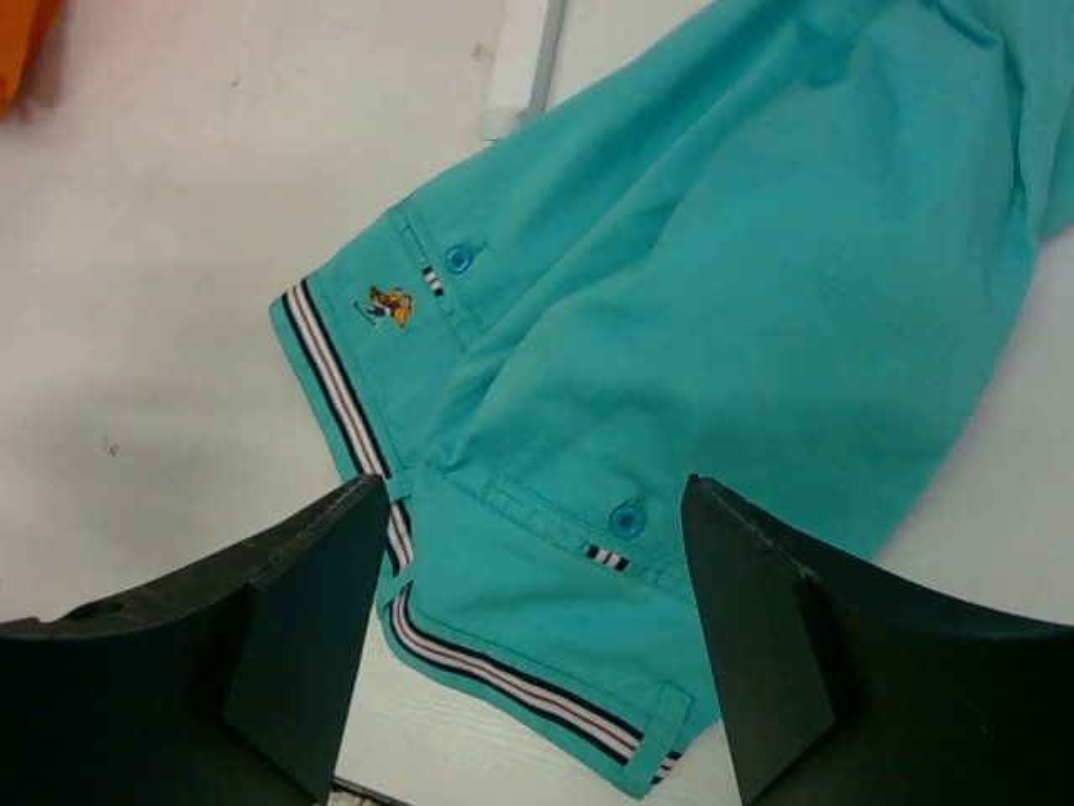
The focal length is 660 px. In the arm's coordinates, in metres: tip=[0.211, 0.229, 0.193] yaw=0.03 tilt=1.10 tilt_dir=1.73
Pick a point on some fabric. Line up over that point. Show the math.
Fabric: at (744, 269)
Spot straight below the gripper: (624, 523)
Gap right in the image ≈ 0.058 m
Gap up in the image ≈ 0.104 m
Image right, in the arm's axes = (cos(yaw), sin(yaw)) = (cos(0.03), sin(0.03)) = (1.000, 0.030)
Image up, in the arm's axes = (-sin(yaw), cos(yaw)) = (-0.030, 1.000)
Move = gap right × image right + gap up × image up = 0.058 × (1.000, 0.030) + 0.104 × (-0.030, 1.000) = (0.055, 0.106) m
New position = tip + move = (0.211, 0.229) + (0.055, 0.106) = (0.266, 0.335) m
Length of the move = √(0.055² + 0.106²) = 0.119 m
Lined up before the move (within 0.02 m)? 0.119 ≥ 0.02, so no
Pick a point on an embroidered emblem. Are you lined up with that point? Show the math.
Embroidered emblem: at (396, 303)
Spot straight below the gripper: (624, 523)
Gap right in the image ≈ -0.130 m
Gap up in the image ≈ 0.129 m
Image right, in the arm's axes = (cos(yaw), sin(yaw)) = (cos(0.03), sin(0.03)) = (1.000, 0.030)
Image up, in the arm's axes = (-sin(yaw), cos(yaw)) = (-0.030, 1.000)
Move = gap right × image right + gap up × image up = -0.130 × (1.000, 0.030) + 0.129 × (-0.030, 1.000) = (-0.134, 0.125) m
New position = tip + move = (0.211, 0.229) + (-0.134, 0.125) = (0.077, 0.354) m
Length of the move = √((-0.134)² + 0.125²) = 0.183 m
Lined up (within 0.02 m)? 0.183 ≥ 0.02, so no
